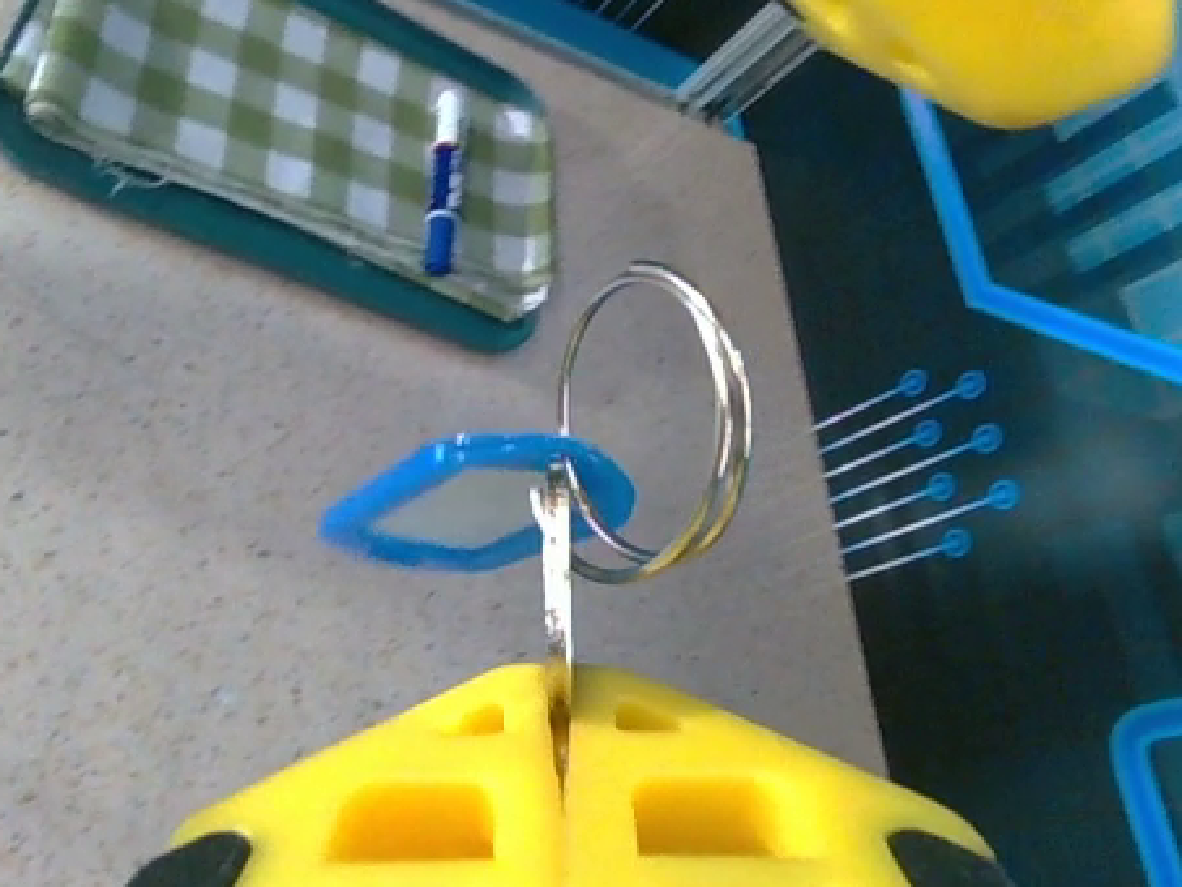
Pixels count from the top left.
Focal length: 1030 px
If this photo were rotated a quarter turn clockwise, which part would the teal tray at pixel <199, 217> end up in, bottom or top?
top

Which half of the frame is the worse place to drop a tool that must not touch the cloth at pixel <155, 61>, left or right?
left

